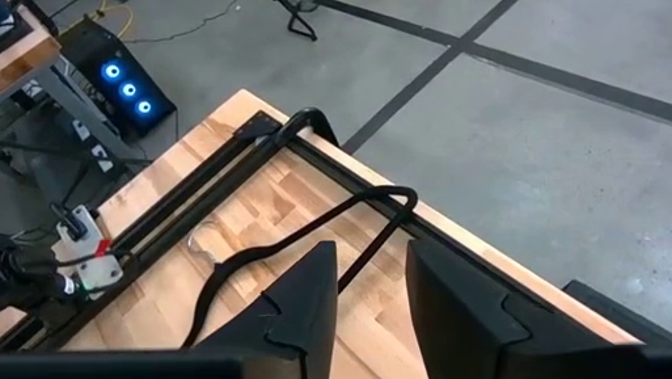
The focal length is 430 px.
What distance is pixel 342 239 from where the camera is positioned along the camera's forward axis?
51.1 centimetres

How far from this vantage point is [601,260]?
48.19 inches

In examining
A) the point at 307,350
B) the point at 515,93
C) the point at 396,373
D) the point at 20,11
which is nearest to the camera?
the point at 307,350

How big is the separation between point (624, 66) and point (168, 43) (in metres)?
2.58

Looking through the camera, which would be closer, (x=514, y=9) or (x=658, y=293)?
(x=658, y=293)

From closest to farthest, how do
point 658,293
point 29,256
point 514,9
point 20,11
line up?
1. point 29,256
2. point 658,293
3. point 20,11
4. point 514,9

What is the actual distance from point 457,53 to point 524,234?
95.0 centimetres

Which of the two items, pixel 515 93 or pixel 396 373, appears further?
pixel 515 93

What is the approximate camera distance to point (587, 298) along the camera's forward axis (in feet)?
2.43

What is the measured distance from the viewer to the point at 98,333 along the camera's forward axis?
0.55 metres

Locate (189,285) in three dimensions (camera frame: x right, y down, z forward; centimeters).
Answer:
(-18.7, 12.2, 54.5)

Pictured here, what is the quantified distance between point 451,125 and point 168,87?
1688 mm

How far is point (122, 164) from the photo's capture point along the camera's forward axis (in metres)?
1.71

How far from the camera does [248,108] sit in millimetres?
720

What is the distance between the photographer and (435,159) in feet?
5.28

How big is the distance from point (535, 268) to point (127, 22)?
3314mm

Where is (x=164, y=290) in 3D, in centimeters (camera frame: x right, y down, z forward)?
(-22.2, 13.0, 55.3)

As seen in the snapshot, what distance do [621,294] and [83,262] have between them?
128.6cm

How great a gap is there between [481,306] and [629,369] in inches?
1.29

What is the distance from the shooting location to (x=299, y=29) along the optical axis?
2.44 meters

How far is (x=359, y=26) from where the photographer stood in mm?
2275

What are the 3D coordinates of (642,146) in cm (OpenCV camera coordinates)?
(100.8, -14.2, 138.0)

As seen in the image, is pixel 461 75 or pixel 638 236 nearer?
pixel 638 236
